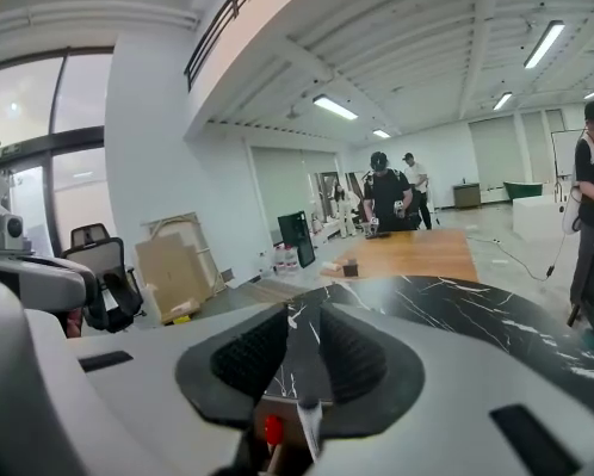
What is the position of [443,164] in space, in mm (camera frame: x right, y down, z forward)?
(4343, -2051, 4148)

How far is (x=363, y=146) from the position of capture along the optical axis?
5136 mm

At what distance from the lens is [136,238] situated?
6.774 feet

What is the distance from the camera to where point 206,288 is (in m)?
2.483

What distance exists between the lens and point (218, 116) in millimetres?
2458

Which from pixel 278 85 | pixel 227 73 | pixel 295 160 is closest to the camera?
pixel 227 73

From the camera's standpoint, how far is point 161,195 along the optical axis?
227.8cm

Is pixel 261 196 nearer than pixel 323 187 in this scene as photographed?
Yes

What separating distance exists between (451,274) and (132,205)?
3.470 metres

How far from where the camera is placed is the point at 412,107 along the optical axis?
3.090 m

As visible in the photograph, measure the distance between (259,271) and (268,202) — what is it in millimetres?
1442

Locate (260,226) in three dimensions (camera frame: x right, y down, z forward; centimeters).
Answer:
(-73.1, -23.2, 357.3)

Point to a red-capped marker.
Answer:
(272,428)

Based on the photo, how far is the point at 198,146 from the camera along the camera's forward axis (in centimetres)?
259.3

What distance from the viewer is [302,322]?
52.2cm

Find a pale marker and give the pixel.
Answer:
[308,416]

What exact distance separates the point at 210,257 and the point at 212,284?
16.25 inches

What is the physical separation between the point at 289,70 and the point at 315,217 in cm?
345.8
